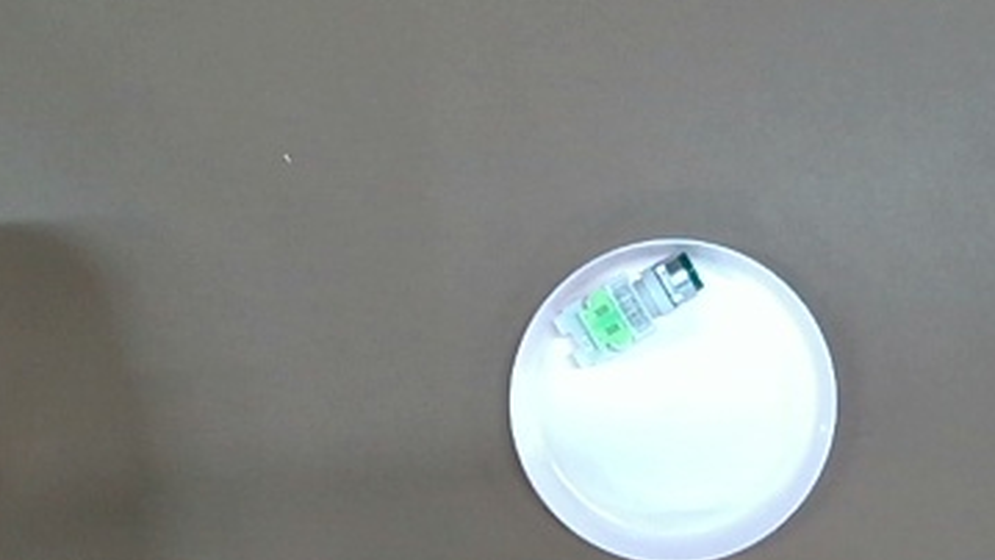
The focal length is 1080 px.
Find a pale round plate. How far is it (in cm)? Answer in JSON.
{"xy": [677, 450], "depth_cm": 62.1}
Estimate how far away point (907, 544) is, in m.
0.627
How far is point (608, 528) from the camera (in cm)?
62.0
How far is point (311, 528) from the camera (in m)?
0.635
